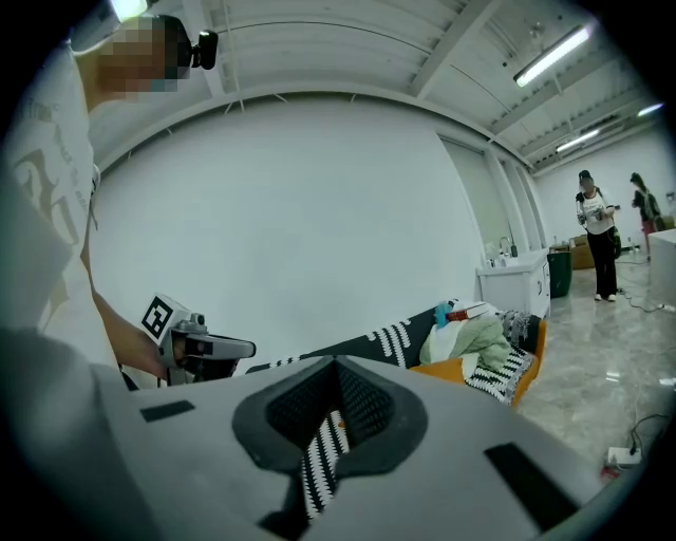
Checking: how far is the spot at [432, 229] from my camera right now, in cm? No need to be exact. 114 cm
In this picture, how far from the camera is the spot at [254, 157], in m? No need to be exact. 0.93 m
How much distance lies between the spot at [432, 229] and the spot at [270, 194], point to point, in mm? 1213 mm
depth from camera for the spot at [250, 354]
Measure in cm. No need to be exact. 22 cm
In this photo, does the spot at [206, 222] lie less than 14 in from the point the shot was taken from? no
